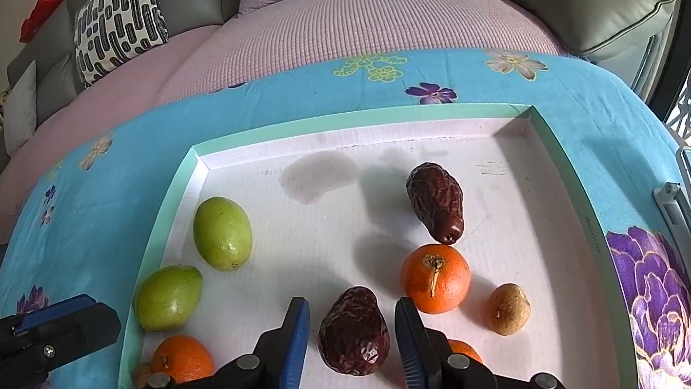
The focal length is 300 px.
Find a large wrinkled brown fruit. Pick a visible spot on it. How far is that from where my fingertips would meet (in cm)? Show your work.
Where the fingertips would meet: at (352, 312), depth ≈ 12.9 cm
Large wrinkled brown fruit: at (352, 333), depth ≈ 12.7 cm
Forward = object depth − fingertip depth = 12.7 − 12.9 = -0.2 cm
Right of the fingertips ≈ 0.0 cm
Down from the fingertips ≈ 0.9 cm
Distance = √(forward² + right² + down²) = √((-0.2)² + 0.0² + 0.9²) = 0.9 cm
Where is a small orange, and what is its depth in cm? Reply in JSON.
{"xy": [433, 276], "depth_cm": 13.3}
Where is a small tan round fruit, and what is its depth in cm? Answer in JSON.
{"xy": [506, 304], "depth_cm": 13.0}
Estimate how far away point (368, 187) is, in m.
0.206
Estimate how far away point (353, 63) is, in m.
0.307
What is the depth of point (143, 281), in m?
0.170
